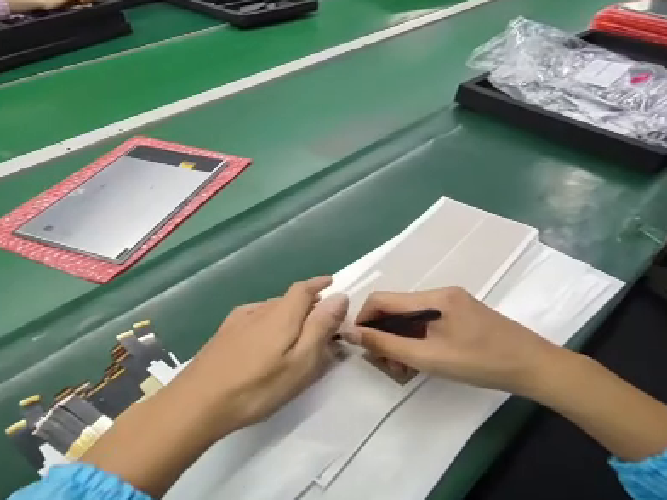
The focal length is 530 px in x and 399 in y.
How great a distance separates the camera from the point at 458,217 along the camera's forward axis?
0.576 m

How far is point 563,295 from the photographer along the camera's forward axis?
20.62 inches

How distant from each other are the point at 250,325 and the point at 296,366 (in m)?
0.048

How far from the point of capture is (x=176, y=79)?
88.2cm

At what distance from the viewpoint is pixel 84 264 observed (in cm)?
52.7

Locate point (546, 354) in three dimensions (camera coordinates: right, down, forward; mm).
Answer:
(133, 83, 382)

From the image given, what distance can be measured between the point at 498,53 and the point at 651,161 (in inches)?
11.74

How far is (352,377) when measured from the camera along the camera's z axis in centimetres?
43.8

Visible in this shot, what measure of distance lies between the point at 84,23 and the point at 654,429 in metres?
1.141

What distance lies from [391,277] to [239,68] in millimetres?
694

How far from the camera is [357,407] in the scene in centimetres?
43.1

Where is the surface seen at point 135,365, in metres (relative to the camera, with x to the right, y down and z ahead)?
(-0.162, 0.121, 0.447)

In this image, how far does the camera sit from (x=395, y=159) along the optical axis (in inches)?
26.86

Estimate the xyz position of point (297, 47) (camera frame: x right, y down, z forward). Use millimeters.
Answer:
(-72, -562, 1030)

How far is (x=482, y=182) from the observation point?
66.0 cm

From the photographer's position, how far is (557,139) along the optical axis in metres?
0.744
